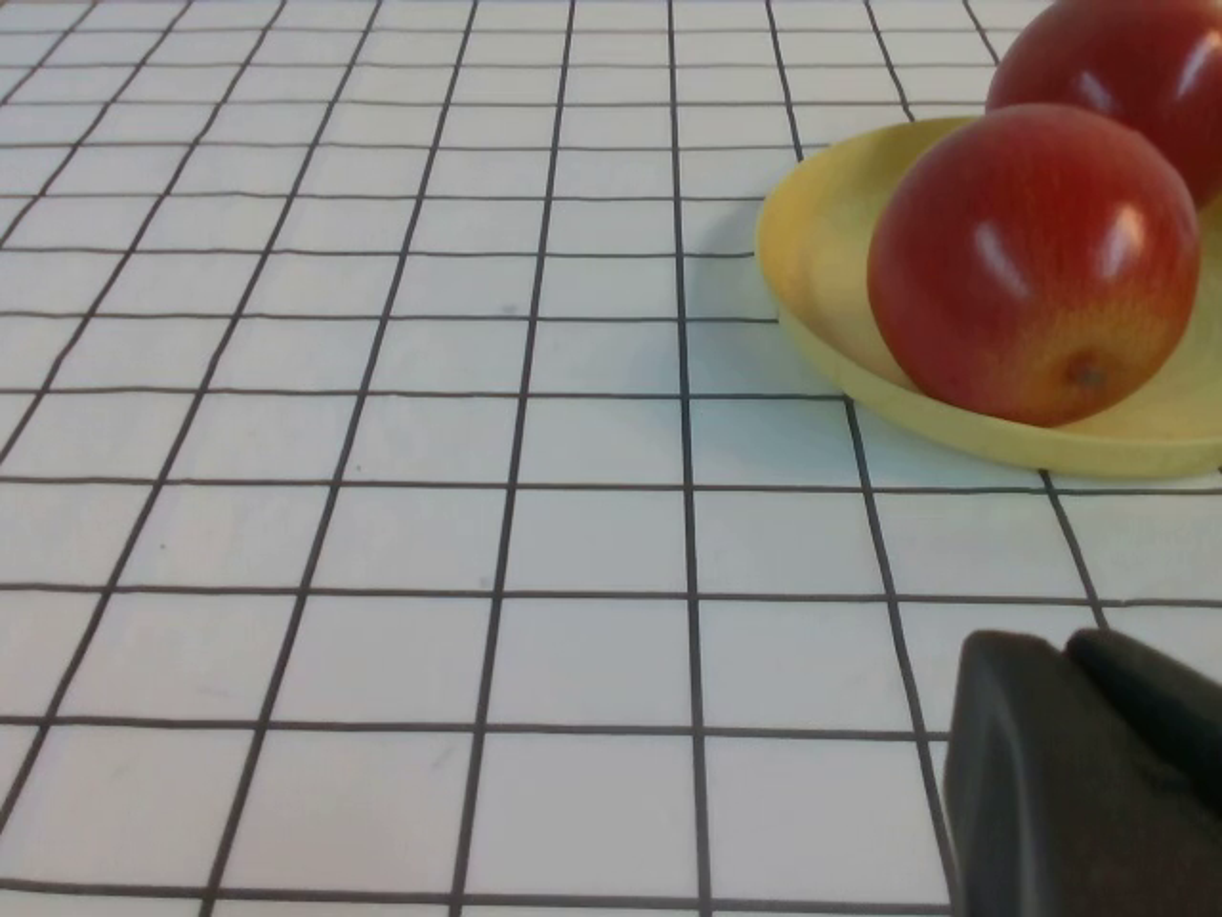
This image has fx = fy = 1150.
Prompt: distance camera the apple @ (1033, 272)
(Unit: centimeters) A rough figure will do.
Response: roughly 27 centimeters

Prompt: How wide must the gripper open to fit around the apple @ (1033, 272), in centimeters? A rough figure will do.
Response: roughly 8 centimeters

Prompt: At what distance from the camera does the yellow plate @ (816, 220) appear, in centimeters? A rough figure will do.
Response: roughly 40 centimeters

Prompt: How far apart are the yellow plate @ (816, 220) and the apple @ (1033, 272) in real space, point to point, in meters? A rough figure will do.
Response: roughly 0.13 meters

